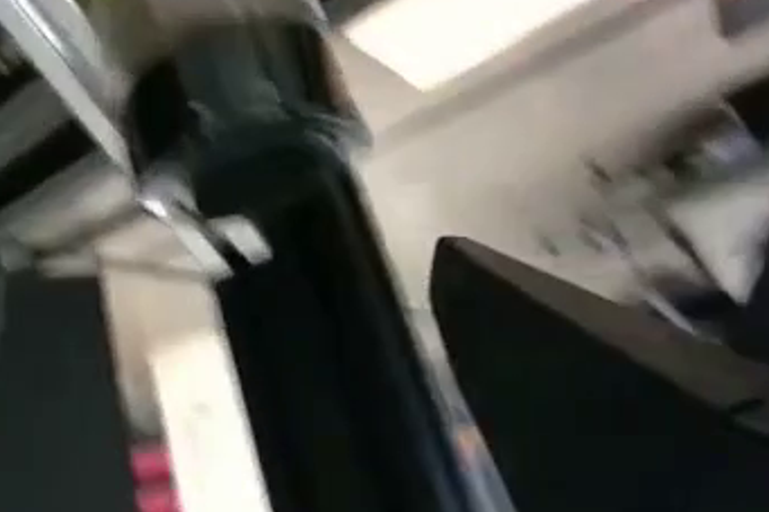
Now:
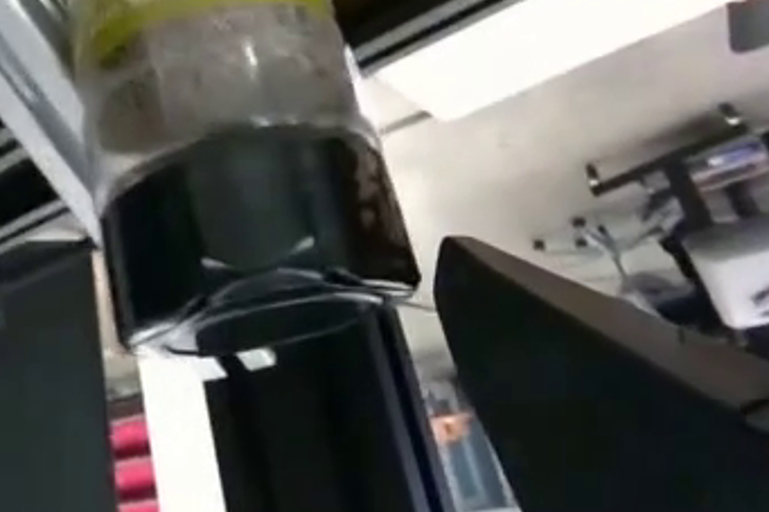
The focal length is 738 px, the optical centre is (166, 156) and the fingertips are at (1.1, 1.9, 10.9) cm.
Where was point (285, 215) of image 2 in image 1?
[253, 73]
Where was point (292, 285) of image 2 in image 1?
[261, 120]
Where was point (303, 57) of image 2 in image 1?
out of view
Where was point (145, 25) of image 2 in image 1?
out of view
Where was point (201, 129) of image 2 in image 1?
[186, 25]
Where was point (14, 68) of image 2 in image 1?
[42, 18]
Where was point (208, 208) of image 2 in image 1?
[191, 76]
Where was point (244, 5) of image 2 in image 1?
out of view
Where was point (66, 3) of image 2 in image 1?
out of view
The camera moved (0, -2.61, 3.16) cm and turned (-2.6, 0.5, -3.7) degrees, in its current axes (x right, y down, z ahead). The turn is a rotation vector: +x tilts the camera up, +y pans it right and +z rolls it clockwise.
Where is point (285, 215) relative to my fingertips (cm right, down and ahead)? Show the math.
Same point in image 1: (253, 73)
Lens distortion: small
Without the rotation = (253, 73) rotated by (2.6, -0.5, 3.7) degrees = (253, 45)
Disparity in y = 45 − 215 = -170 px
Pixels from centre = 45 − 156 = -111 px
Depth = (focal length × move down − pixels from centre × move ahead) / disparity = (738 × (-2.61) − (-111) × 3.16) / (-170) = (-1926.18 − (-350.76)) / (-170) = -1575.42 / (-170) = 9.3 cm
Right of the camera = (x − centre x) × depth / focal length = (285 − 166) × 9.3 / 738 = 1.5 cm
Down from the camera = (y − centre y) × depth / focal length = (215 − 156) × 9.3 / 738 = 0.7 cm
From the fingertips = (right, down, depth) − fingertips = (1.5, 0.7, 9.3) − (1.1, 1.9, 10.9) = (0.4, -1.2, -1.6) cm
Between the fingers? maybe
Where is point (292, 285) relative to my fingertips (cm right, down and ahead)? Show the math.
Same point in image 1: (261, 120)
Lens distortion: small
Without the rotation = (261, 120) rotated by (2.6, -0.5, 3.7) degrees = (258, 92)
Disparity in y = 92 − 285 = -193 px
Pixels from centre = 92 − 156 = -64 px
Depth = (focal length × move down − pixels from centre × move ahead) / disparity = (738 × (-2.61) − (-64) × 3.16) / (-193) = (-1926.18 − (-202.24)) / (-193) = -1723.94 / (-193) = 8.9 cm
Right of the camera = (x − centre x) × depth / focal length = (292 − 166) × 8.9 / 738 = 1.5 cm
Down from the camera = (y − centre y) × depth / focal length = (285 − 156) × 8.9 / 738 = 1.6 cm
From the fingertips = (right, down, depth) − fingertips = (1.5, 1.6, 8.9) − (1.1, 1.9, 10.9) = (0.4, -0.3, -2.0) cm
Between the fingers? yes
